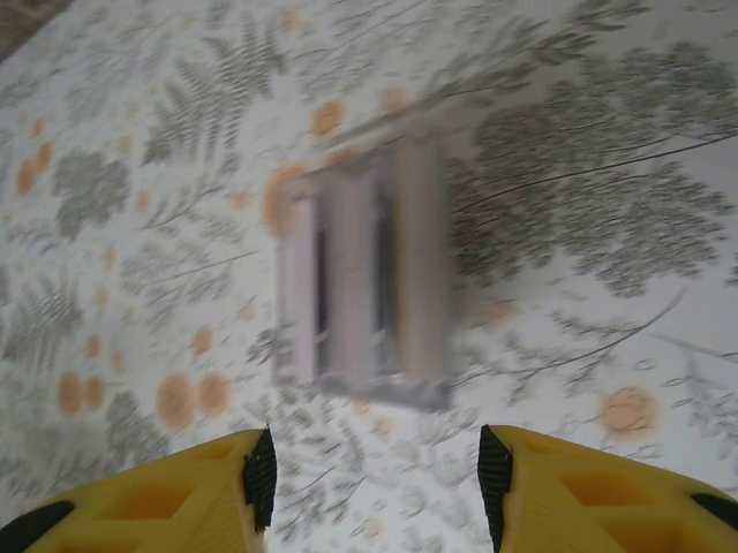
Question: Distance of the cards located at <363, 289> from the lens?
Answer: From the viewpoint of this photo, the cards located at <363, 289> is 6.8 inches away.

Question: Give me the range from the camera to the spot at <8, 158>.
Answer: Relative to the camera, the spot at <8, 158> sits at a depth of 19.4 inches.

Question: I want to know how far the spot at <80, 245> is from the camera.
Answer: Along the camera's viewing axis, the spot at <80, 245> is 16.0 inches out.

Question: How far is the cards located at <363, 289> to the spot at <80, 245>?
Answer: The cards located at <363, 289> and the spot at <80, 245> are 13.9 inches apart.

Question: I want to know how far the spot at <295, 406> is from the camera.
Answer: The distance from the camera to the spot at <295, 406> is 10.7 inches.

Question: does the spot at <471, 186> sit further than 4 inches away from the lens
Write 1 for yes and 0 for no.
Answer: 1

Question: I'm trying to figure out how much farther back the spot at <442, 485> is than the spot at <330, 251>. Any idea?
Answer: The spot at <442, 485> sits deeper in the scene than the spot at <330, 251>, by 1.6 inches.

